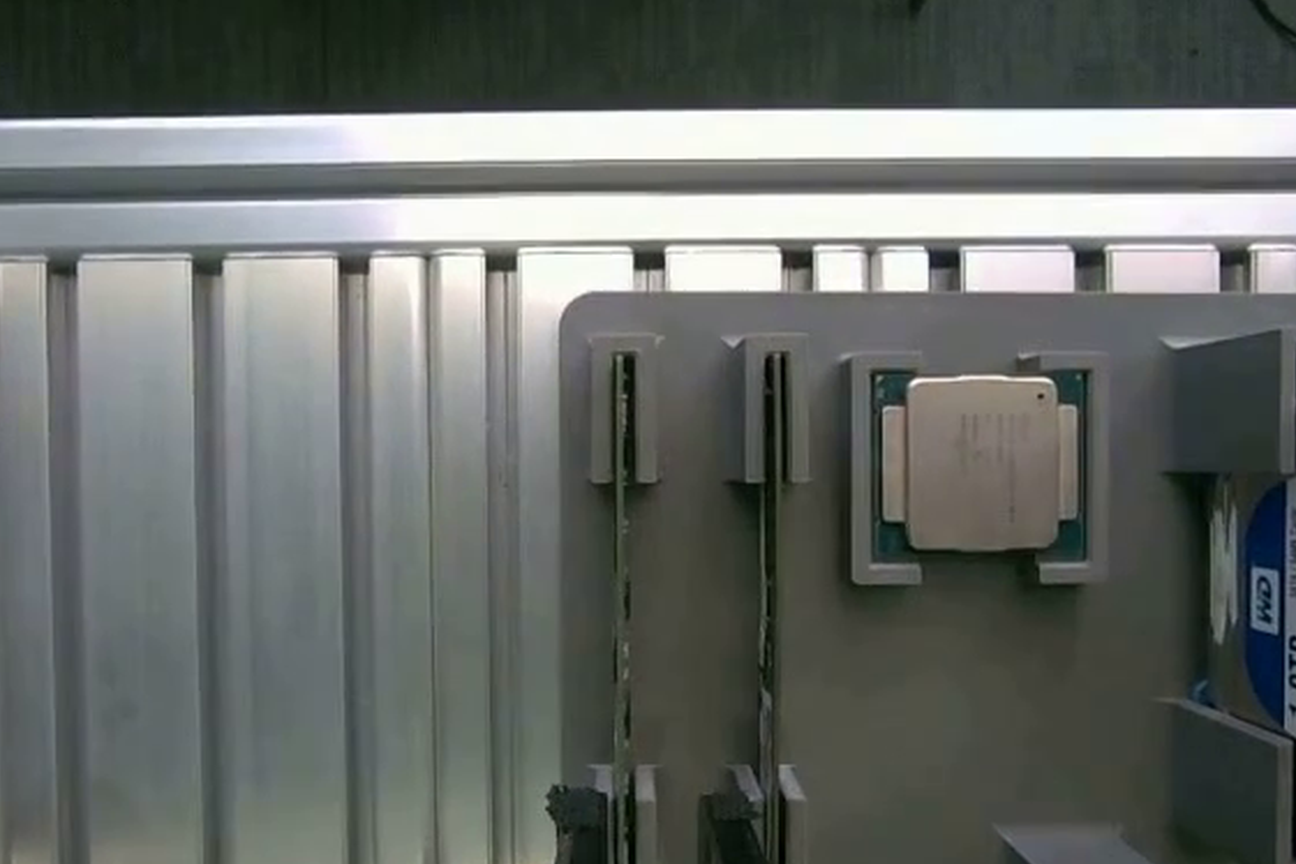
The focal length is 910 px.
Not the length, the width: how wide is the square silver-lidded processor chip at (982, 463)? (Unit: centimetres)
3.7 cm
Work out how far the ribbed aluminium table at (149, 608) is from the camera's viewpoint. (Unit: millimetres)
244 mm
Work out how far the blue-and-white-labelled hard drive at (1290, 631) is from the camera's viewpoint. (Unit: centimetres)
20.4 cm
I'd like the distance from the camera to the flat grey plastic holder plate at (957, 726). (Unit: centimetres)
23.8 cm
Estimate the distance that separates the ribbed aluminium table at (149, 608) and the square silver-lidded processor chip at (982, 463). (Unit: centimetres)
22.1 cm
